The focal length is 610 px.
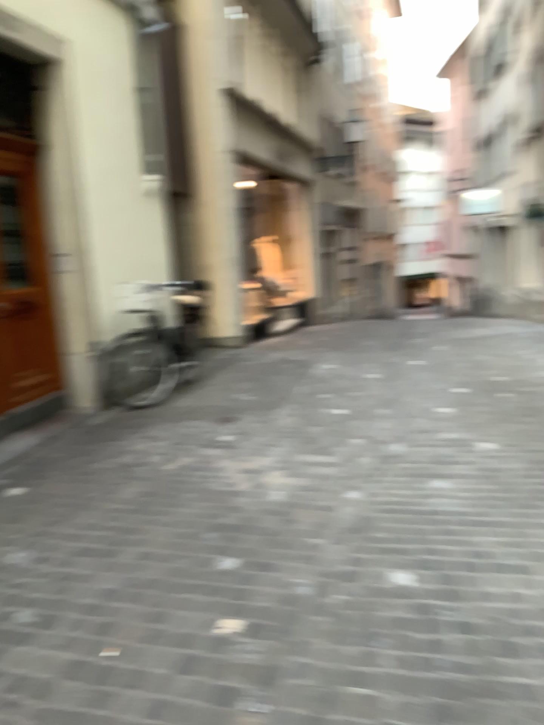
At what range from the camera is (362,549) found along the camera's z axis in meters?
2.80

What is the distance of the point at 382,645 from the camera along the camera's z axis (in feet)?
7.04

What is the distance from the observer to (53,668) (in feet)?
6.87

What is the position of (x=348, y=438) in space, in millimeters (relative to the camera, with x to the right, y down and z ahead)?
(541, 565, 4391)

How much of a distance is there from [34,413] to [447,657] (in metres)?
3.90

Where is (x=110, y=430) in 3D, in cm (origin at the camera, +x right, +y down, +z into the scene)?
(-127, 55, 477)

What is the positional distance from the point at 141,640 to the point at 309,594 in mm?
673

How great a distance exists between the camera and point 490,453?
3.91 meters

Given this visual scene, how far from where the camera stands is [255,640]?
221cm

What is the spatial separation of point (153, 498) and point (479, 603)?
1.85 m

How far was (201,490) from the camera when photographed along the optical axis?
356cm

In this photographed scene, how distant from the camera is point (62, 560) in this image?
2795 mm

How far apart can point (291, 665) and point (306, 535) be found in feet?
3.02

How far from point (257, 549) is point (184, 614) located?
1.84ft

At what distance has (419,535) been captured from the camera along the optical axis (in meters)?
2.89

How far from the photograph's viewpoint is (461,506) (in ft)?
10.4

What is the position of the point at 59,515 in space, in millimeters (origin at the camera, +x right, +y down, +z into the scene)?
(-1142, 830, 3270)
